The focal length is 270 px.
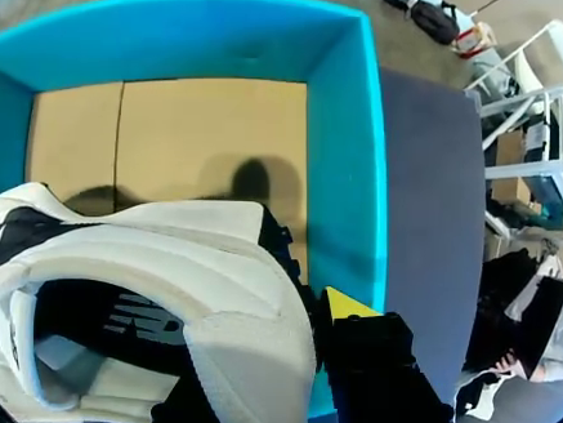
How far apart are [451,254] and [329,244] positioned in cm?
24.4

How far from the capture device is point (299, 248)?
29.4 cm

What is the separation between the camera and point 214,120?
0.267m

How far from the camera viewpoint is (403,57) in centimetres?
119.4

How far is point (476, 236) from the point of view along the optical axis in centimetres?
36.2

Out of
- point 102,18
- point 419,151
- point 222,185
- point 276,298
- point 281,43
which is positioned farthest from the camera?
point 419,151

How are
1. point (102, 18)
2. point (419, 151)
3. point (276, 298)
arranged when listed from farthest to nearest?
point (419, 151) → point (102, 18) → point (276, 298)

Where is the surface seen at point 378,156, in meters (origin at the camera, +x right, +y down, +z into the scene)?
(0.060, -0.034, 0.160)

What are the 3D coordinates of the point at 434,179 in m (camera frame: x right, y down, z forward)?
(0.215, -0.042, 0.336)

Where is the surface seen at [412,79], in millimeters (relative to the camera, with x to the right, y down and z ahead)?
(189, -190, 325)

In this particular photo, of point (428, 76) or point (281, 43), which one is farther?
point (428, 76)

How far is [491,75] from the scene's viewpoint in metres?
1.310

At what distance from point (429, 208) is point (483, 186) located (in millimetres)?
142

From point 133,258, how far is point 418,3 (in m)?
1.837

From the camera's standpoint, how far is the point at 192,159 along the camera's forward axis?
266 millimetres

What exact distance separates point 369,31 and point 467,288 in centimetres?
41.4

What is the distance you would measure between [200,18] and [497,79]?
7.107 feet

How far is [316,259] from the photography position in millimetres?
269

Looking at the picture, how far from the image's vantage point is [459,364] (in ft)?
1.233

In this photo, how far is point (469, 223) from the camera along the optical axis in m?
0.356

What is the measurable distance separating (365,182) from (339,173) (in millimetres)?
42

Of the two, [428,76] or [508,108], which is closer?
[508,108]
